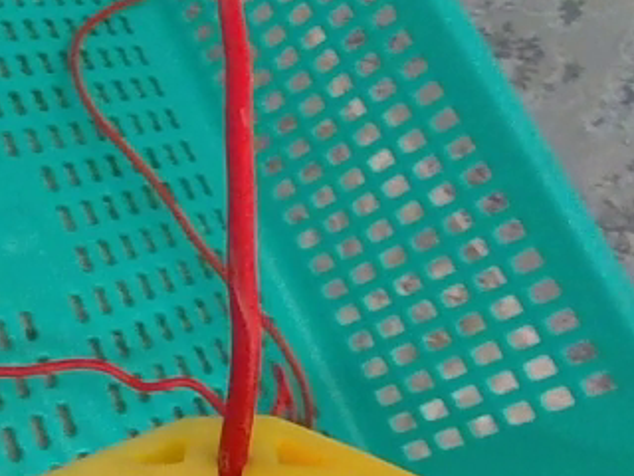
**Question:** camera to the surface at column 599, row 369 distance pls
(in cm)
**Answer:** Estimated at 25.5cm.

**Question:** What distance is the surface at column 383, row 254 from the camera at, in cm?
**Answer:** 29.1cm, roughly.

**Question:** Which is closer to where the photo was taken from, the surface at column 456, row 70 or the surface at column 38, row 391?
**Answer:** The surface at column 38, row 391, I think.

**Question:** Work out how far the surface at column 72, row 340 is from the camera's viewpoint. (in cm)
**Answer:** The surface at column 72, row 340 sits about 23.8cm away.

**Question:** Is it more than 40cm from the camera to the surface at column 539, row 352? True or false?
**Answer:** false

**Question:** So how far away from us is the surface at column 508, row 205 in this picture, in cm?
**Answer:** It's roughly 26.2cm from the lens.

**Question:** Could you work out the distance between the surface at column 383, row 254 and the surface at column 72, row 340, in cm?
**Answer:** I get 11.6cm.

